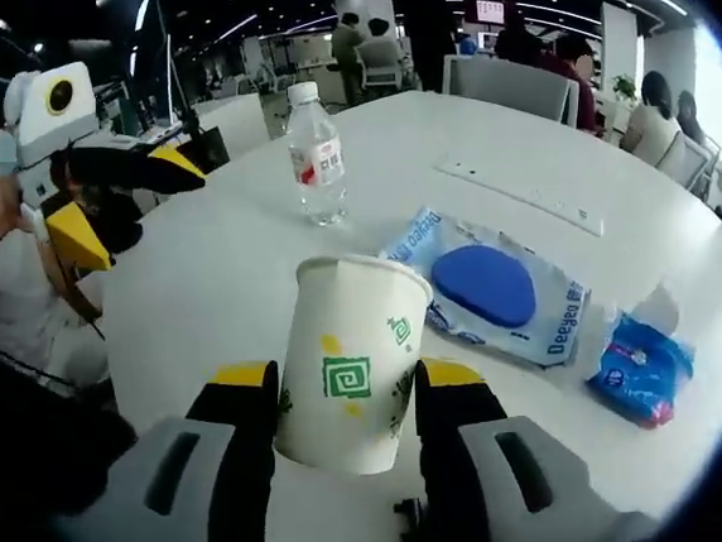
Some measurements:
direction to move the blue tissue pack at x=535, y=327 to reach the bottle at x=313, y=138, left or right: left
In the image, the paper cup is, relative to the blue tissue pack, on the left.
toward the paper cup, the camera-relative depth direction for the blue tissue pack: closer
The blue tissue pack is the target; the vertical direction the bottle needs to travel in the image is down.
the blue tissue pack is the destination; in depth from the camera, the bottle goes closer
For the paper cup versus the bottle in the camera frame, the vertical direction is down.
